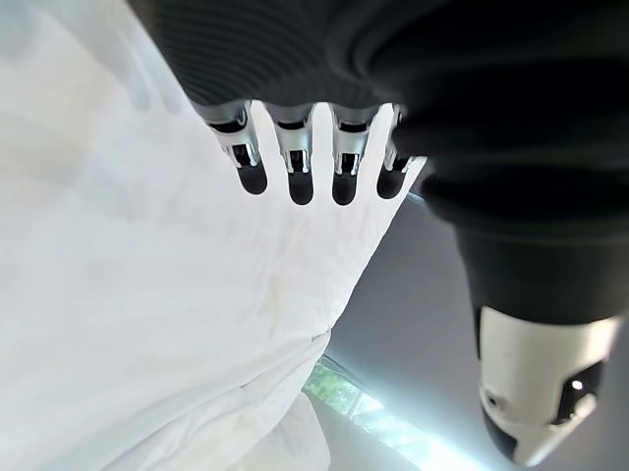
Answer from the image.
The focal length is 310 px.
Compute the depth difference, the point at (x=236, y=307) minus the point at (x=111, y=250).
6.5 in
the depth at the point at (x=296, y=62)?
2.7 in
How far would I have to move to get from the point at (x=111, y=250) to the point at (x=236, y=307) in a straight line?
7.1 in
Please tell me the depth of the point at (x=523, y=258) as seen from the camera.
2.6 in
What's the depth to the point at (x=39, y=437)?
8.7 in
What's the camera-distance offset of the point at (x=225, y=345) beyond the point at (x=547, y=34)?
13.5 in
